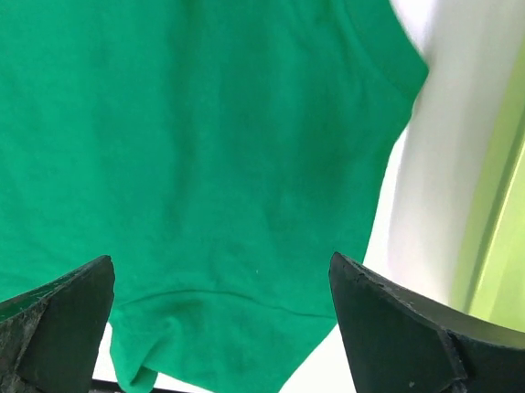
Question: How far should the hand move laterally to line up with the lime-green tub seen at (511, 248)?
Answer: Right: 16.7 cm

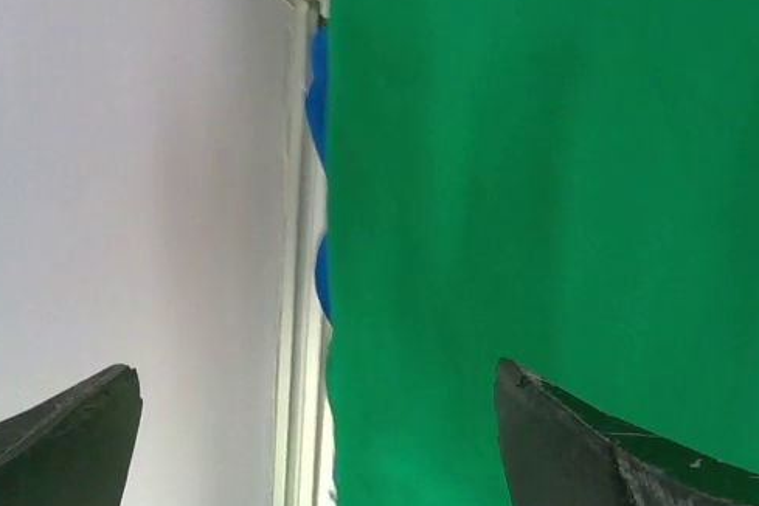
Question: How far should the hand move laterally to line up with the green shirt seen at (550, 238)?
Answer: Right: 7.7 cm

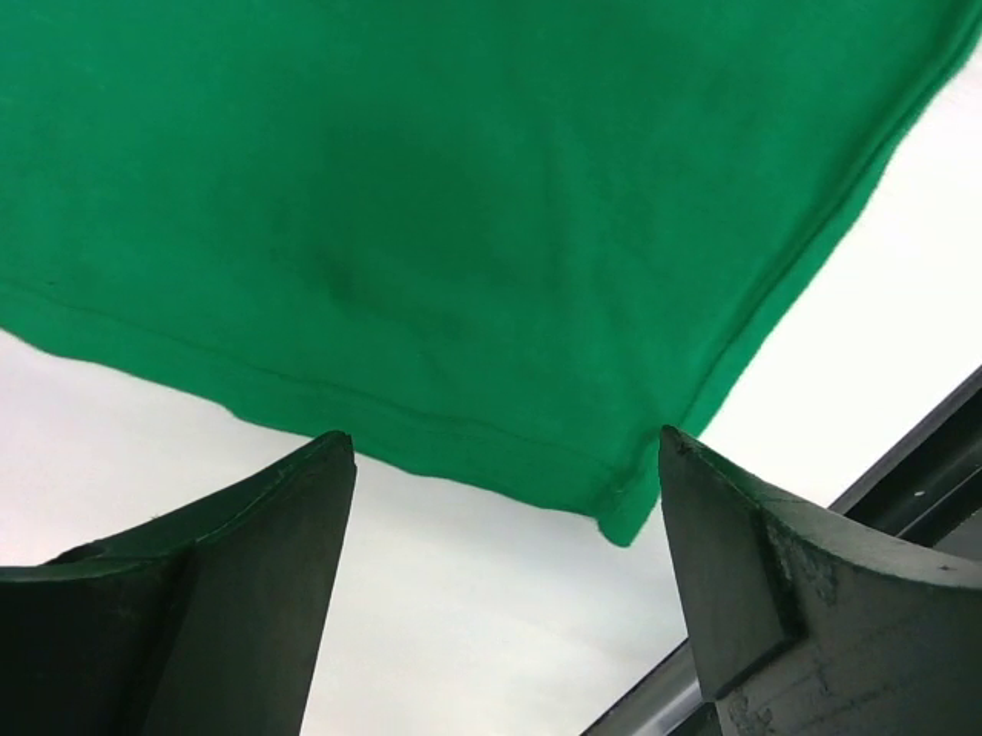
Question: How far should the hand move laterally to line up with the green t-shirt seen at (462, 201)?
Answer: Left: 1.1 cm

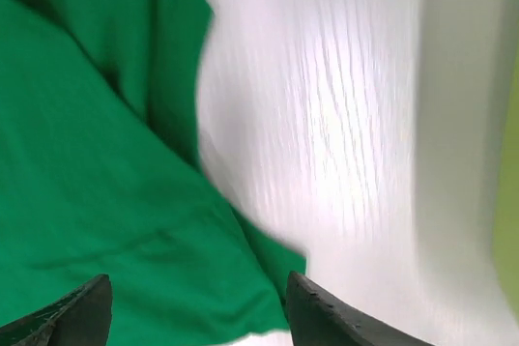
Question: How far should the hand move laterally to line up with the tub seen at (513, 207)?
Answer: Right: 16.8 cm

